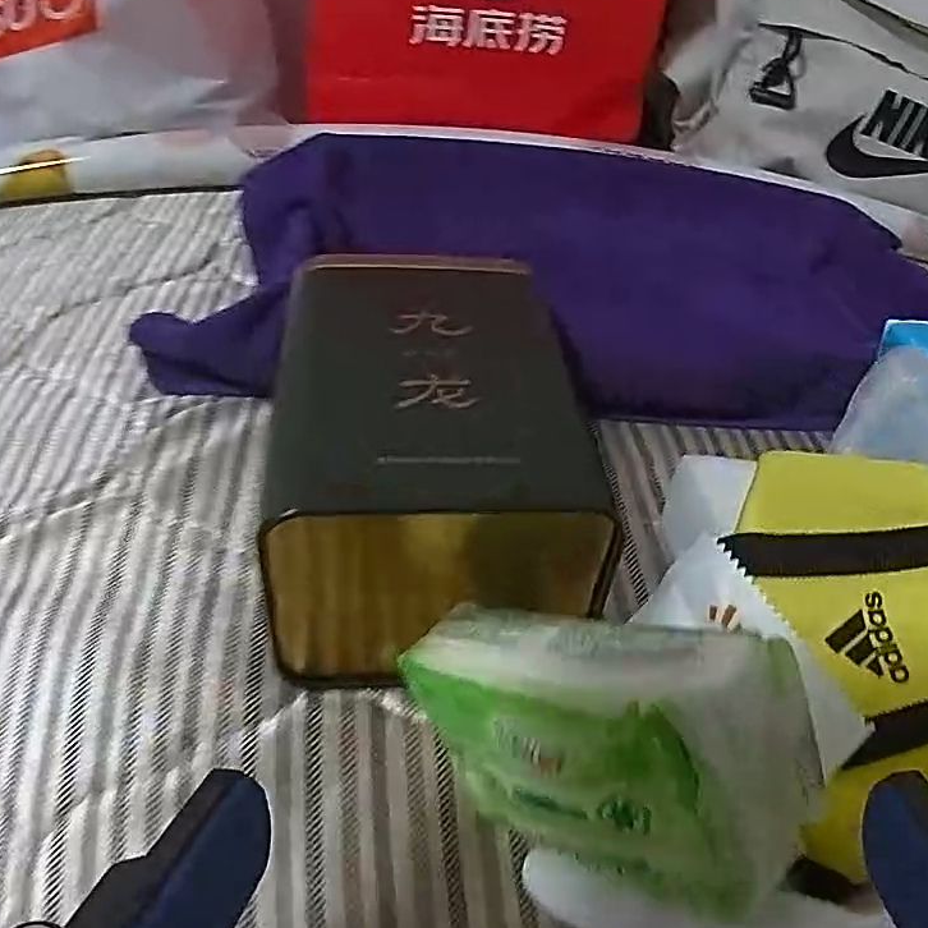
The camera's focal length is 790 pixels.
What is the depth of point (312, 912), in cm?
15.5
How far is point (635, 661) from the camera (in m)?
0.129
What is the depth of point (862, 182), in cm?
48.8
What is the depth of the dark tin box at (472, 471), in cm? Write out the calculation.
Real span ≈ 7.7 cm
Opposite edges: (262, 471), (609, 471)
Span in pixels = 609 - 262 = 347 px
Depth = focal length * real span / span in pixels = 790 * 7.7 / 347 = 17.5 cm
